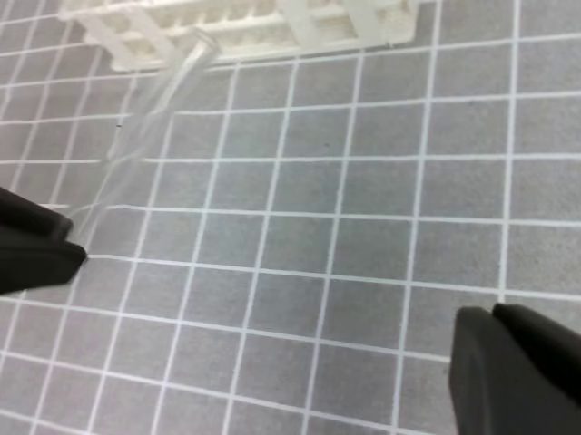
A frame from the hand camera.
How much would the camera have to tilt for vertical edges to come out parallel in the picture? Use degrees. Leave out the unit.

60

